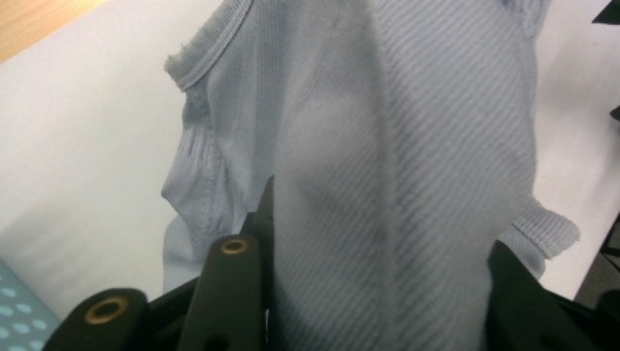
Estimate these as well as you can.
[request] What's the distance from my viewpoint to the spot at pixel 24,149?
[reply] 25.3 centimetres
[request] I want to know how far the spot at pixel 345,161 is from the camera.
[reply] 6.3 centimetres
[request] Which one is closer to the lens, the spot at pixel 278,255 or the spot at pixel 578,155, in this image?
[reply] The spot at pixel 278,255
